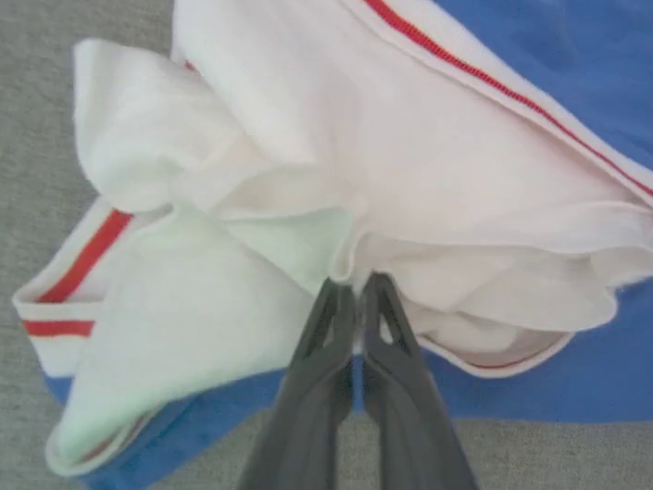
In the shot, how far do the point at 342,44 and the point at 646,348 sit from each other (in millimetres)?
153

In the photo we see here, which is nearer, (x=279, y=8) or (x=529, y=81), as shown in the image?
(x=279, y=8)

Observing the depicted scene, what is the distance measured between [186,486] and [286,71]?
111mm

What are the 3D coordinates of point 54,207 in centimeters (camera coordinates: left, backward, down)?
(6.7, -11.9, -1.0)

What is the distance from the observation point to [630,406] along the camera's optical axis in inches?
6.36

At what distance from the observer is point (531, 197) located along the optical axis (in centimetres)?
12.5

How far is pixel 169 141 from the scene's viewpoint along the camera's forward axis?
10.5 centimetres

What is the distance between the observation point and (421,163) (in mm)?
121

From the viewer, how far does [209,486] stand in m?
0.13

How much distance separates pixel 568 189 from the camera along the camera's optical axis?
5.02 inches

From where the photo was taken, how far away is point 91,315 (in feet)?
0.38

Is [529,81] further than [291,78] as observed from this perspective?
Yes

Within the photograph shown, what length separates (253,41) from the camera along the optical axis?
0.11 metres

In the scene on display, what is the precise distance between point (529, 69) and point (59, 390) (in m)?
0.16

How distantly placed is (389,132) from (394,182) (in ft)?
0.04

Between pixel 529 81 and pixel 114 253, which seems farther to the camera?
pixel 529 81

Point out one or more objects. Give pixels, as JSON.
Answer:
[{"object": "bunched white sleeve", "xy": [303, 204]}]

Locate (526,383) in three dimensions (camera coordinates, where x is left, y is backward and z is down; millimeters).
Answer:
(-67, -149, 47)
